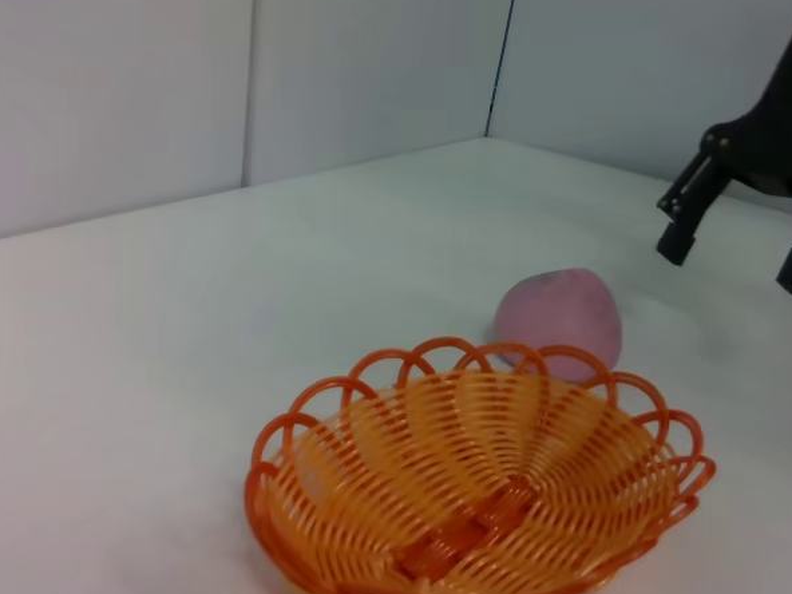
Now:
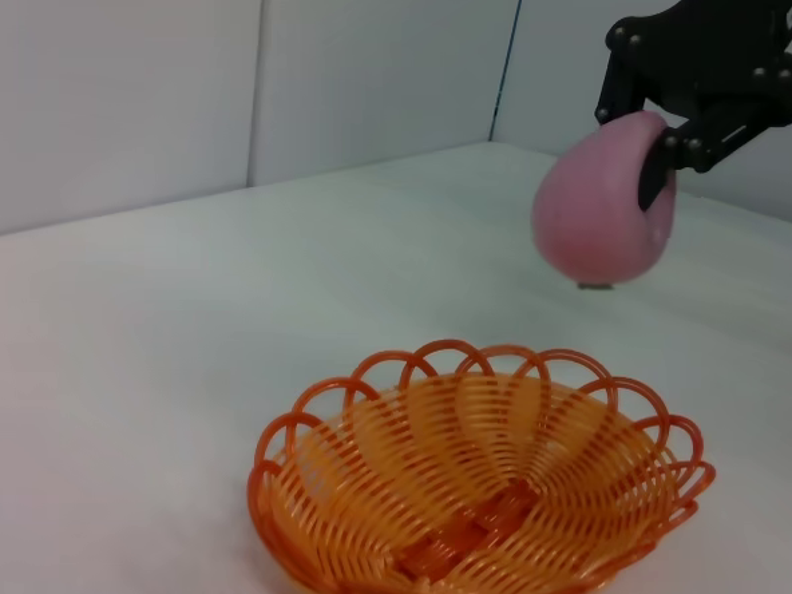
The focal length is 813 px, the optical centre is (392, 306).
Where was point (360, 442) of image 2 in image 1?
[358, 441]
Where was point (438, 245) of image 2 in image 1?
[434, 242]
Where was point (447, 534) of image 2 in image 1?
[447, 533]
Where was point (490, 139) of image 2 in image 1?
[486, 135]
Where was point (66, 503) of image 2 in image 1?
[61, 507]
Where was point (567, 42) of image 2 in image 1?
[562, 37]
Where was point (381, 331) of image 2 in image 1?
[378, 329]
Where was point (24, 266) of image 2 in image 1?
[18, 270]
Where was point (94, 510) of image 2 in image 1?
[90, 514]
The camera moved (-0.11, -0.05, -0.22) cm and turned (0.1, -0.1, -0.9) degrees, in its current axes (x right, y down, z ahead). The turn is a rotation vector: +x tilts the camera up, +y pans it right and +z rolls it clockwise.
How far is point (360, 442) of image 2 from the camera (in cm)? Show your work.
Match in image 1: (358, 441)
Lens distortion: small
Corrected for the turn = (358, 441) rotated by (-0.1, 0.1, 0.9) degrees = (357, 442)
Disparity in x = 357 - 360 = -3 px, too small to triangulate
Depth: about 29.0 cm
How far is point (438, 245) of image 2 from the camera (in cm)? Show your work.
Match in image 1: (434, 242)
Lens distortion: small
Corrected for the turn = (434, 242) rotated by (-0.1, 0.1, 0.9) degrees = (436, 244)
Disparity in x = 436 - 438 = -2 px, too small to triangulate
Depth: about 55.1 cm
